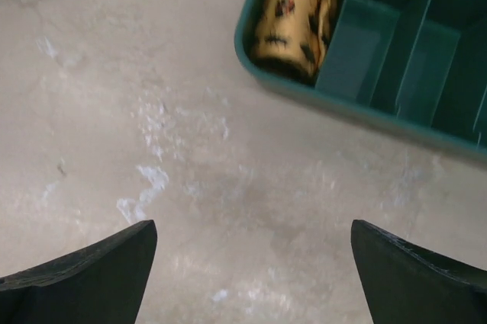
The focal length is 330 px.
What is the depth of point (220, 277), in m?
0.306
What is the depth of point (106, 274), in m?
0.095
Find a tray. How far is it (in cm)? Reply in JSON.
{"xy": [448, 66], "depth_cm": 30.6}
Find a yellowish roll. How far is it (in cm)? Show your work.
Location: (293, 28)
Edge pixels: (264, 6), (329, 26)
Apparent size = √((329 − 264)² + (26 − 6)²) = 68 px
Real size ≈ 5.0 cm
Distance = focal length × real size / apparent size = 330 × 5.0 / 68 = 24.3 cm
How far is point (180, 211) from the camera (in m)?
0.308
